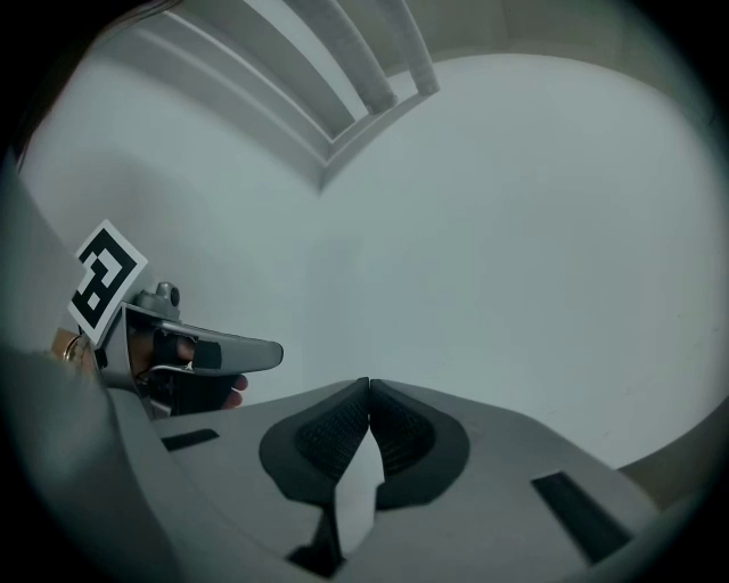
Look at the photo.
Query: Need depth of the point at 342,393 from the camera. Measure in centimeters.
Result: about 8.2 cm
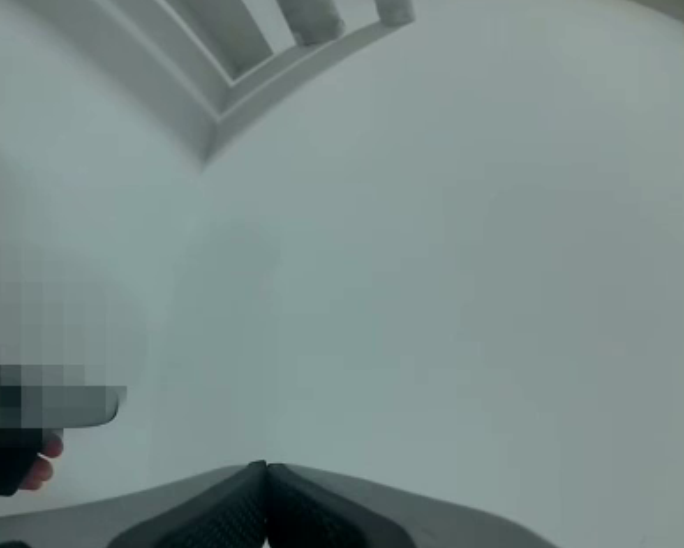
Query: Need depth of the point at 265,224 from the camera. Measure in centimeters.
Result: about 47.3 cm
